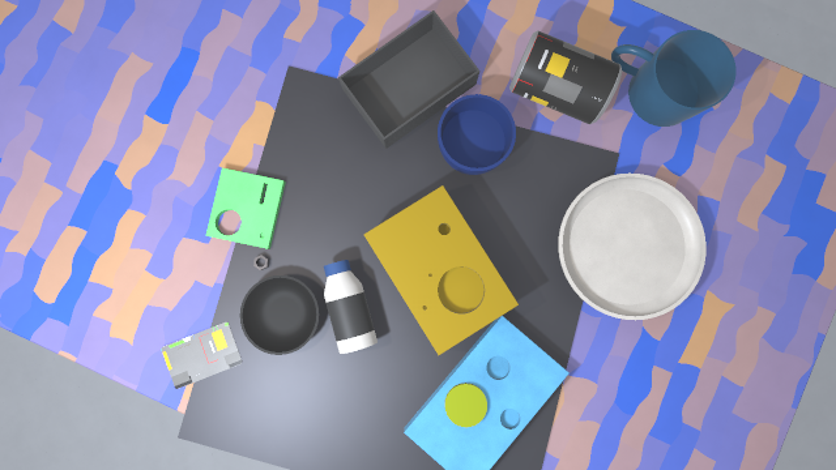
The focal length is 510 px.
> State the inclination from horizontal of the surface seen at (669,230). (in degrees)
0
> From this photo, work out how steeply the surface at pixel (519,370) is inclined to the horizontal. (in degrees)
0
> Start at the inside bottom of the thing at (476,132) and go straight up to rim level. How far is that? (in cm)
4
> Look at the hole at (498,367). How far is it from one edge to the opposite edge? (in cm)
3
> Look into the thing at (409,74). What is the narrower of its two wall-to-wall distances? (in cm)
9
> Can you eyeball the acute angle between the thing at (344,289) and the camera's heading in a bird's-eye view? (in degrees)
14
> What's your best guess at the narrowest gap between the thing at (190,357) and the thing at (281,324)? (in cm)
3
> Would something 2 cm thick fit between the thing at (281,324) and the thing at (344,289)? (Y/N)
N
